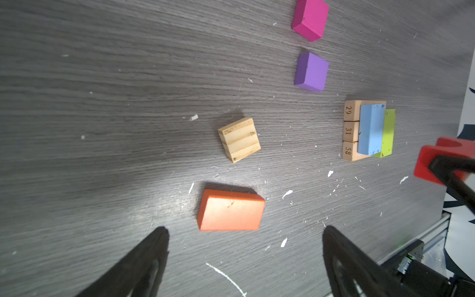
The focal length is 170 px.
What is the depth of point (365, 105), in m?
0.209
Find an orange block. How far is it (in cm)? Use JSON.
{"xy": [231, 210], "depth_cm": 15.1}
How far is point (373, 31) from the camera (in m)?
0.228
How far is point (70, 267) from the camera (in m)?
0.116
